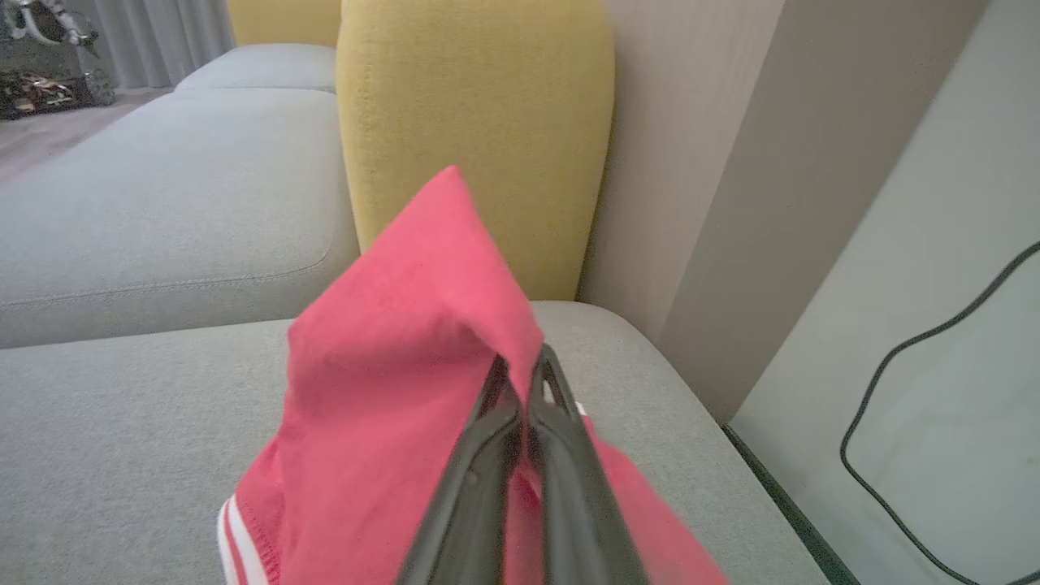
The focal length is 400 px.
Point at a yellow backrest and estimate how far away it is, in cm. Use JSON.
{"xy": [474, 78], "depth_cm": 38.7}
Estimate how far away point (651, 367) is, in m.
0.401
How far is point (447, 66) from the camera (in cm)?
37.6
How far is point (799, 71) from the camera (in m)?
0.322
